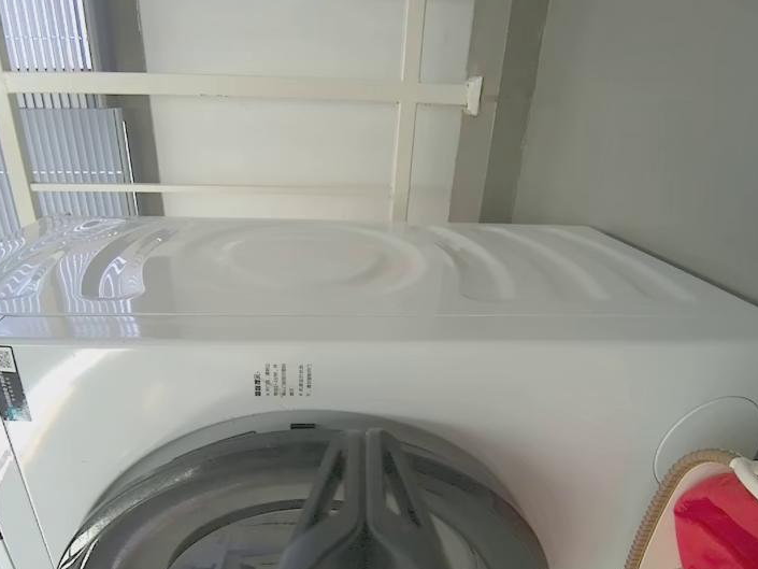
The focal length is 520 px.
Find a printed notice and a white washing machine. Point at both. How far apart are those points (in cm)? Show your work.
Printed notice: at (284, 381), depth ≈ 41.0 cm
White washing machine: at (112, 384), depth ≈ 40.5 cm
Gap in the image plane ≈ 13.3 cm
Depth gap = 41.0 − 40.5 = 0.5 cm
Distance = √(gap in the image plane² + depth gap²) = √(13.3² + 0.5²) = 13.3 cm
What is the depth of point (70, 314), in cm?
41.0
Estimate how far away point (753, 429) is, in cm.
46.1
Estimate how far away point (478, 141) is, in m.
1.064
